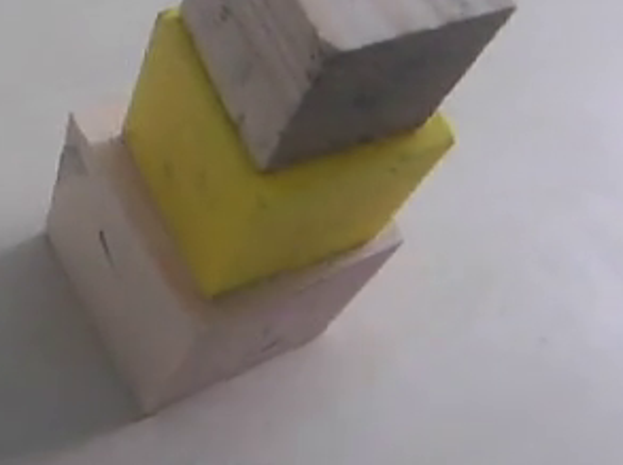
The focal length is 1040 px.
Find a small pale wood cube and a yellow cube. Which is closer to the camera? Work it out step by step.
Small pale wood cube: at (341, 3), depth ≈ 21.6 cm
Yellow cube: at (247, 226), depth ≈ 26.1 cm
Compare the depths: 21.6 < 26.1
Answer: small pale wood cube
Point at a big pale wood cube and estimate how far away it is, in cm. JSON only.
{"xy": [175, 340], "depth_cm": 31.4}
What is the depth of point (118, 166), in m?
0.31
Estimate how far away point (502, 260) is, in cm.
43.1
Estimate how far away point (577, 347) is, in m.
0.42
